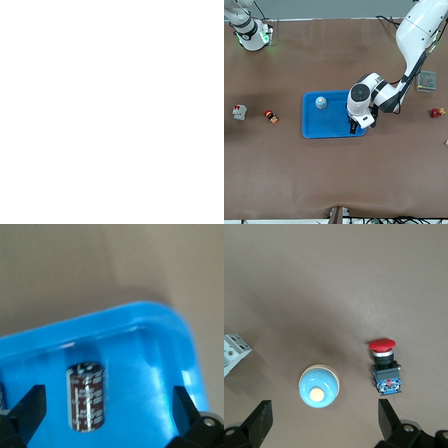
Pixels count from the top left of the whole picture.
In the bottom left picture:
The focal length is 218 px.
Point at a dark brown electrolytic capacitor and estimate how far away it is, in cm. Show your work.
Location: (85, 397)
Opposite edges: (85, 361), (85, 432)
Size in the image = 432 - 361 = 71 px
Physical size ~ 5.3 cm
Depth = focal length * physical size / size in the image = 218 * 5.3 / 71 = 16.3 cm
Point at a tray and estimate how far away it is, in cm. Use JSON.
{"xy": [127, 314], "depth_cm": 14.8}
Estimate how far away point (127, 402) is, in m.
0.19
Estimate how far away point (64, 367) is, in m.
0.18
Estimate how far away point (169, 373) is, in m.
0.18
